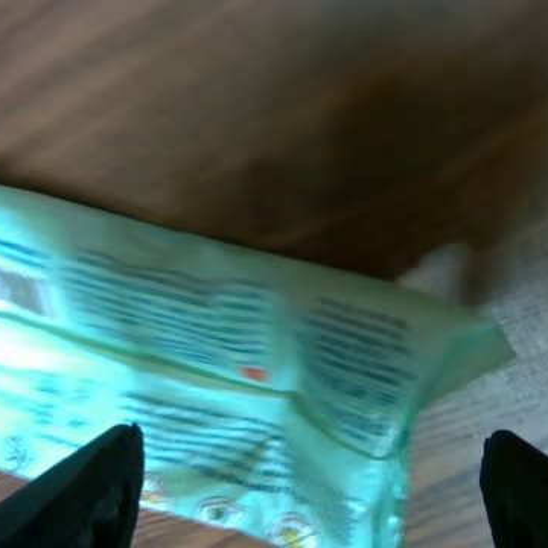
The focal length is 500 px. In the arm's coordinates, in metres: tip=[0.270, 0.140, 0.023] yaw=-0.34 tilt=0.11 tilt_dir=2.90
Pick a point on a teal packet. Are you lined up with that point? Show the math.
Teal packet: pixel (271, 360)
Going straight down, the gripper lands at: (331, 357)
Gap right in the image ≈ -0.011 m
Gap up in the image ≈ 0.012 m
Image right, in the arm's axes = (cos(yaw), sin(yaw)) = (cos(-0.34), sin(-0.34)) = (0.943, -0.333)
Image up, in the arm's axes = (-sin(yaw), cos(yaw)) = (0.333, 0.943)
Move = gap right · image right + gap up · image up = -0.011 · (0.943, -0.333) + 0.012 · (0.333, 0.943) = (-0.006, 0.015) m
New position = tip + move = (0.270, 0.140) + (-0.006, 0.015) = (0.264, 0.155) m
Length of the move = √((-0.006)² + 0.015²) = 0.016 m
Lined up (within 0.02 m)? 0.016 < 0.02, so yes
